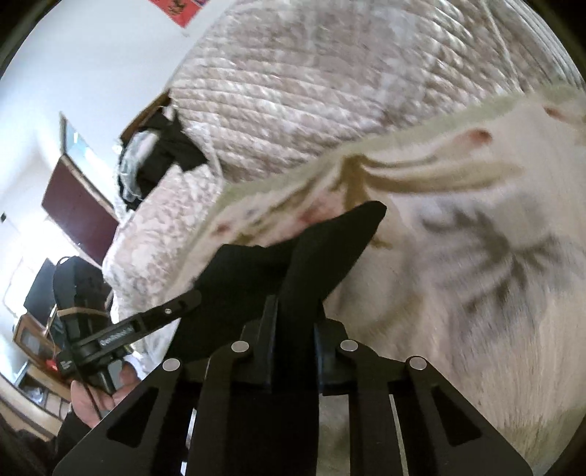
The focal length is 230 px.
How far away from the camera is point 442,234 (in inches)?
6.59

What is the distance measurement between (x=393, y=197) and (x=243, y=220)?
0.299 meters

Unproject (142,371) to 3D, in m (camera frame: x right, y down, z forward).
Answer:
(-0.285, 0.240, 0.314)

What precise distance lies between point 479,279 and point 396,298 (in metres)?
0.070

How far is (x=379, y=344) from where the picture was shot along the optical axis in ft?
0.471

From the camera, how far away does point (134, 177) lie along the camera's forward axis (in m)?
0.564

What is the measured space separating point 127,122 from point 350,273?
174.0cm

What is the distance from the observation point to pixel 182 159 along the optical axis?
567 millimetres

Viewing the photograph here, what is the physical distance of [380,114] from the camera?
1.168 feet

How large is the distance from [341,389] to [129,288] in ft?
1.799

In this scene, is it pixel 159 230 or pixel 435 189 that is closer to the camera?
pixel 435 189

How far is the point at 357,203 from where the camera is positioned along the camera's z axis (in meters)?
0.276

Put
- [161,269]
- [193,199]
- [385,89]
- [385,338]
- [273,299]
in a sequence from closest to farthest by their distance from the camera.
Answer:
[273,299], [385,338], [385,89], [161,269], [193,199]

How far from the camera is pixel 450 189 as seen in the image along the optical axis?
0.623 feet

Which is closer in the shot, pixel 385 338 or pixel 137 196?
pixel 385 338

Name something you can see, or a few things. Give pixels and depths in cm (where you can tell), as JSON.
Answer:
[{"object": "blanket", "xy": [457, 256], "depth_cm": 14.5}, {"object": "pants", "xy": [311, 256]}]

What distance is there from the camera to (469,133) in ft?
0.697

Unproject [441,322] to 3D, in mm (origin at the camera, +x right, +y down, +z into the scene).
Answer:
(104, 53, 123)
